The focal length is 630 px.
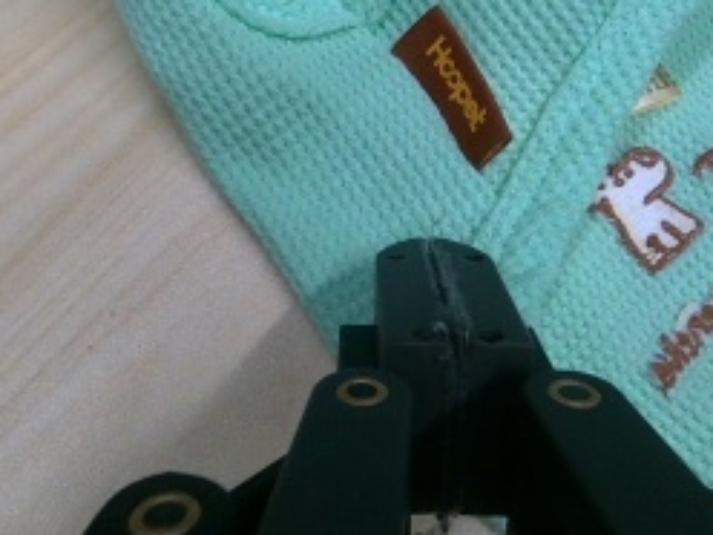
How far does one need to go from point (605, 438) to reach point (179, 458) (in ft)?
0.232

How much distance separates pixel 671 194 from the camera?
0.124 m

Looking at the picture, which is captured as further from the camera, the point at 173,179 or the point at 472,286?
the point at 173,179

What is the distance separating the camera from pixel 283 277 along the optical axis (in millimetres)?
106

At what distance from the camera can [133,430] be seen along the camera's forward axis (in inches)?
4.16

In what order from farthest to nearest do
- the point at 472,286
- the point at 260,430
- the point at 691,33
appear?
the point at 691,33
the point at 260,430
the point at 472,286

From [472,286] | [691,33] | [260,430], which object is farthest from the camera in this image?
[691,33]

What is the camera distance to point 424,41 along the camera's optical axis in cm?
11.3

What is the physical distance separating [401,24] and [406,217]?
0.038 metres

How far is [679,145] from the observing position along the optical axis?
12.7 cm

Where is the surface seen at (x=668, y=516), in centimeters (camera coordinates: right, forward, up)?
(2.7, 5.3, -2.1)

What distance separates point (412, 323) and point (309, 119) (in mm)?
42

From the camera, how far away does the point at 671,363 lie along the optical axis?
0.373ft

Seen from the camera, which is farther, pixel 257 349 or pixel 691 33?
pixel 691 33

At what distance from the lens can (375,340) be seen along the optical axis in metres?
0.081

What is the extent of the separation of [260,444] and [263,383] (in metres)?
0.010

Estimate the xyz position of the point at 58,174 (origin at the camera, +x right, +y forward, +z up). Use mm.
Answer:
(-56, 118, 18)

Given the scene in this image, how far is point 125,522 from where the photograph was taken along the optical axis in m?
0.057

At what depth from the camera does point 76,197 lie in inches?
4.61

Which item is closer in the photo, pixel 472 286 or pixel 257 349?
pixel 472 286

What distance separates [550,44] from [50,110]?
0.099 metres

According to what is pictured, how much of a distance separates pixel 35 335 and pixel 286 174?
5.2cm

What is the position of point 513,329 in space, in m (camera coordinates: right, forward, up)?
(0.019, 0.076, -0.008)
